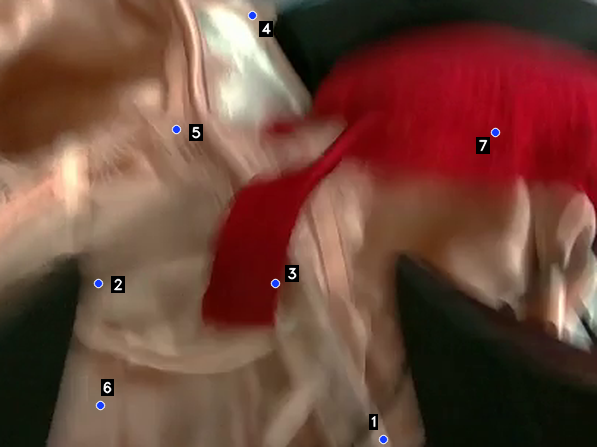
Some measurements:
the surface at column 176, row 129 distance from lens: 6.2 inches
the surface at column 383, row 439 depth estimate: 5.7 inches
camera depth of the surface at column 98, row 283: 5.7 inches
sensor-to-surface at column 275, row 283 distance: 6.1 inches
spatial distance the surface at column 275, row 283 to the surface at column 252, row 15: 4.0 inches
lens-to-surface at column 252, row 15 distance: 7.9 inches
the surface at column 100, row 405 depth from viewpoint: 5.5 inches
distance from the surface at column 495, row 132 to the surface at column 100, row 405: 5.1 inches
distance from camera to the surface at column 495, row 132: 6.7 inches
